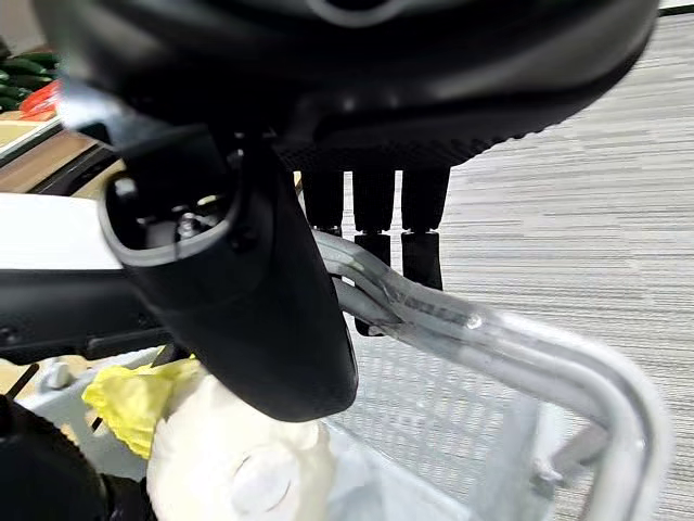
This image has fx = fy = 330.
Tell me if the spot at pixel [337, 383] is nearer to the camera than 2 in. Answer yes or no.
no
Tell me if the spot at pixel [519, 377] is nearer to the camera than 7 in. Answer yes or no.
yes
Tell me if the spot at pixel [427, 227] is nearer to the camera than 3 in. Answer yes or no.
no
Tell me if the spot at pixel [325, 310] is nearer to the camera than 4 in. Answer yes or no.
yes
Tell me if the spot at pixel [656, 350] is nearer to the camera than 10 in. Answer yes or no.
no
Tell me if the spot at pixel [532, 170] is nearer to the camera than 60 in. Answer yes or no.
yes
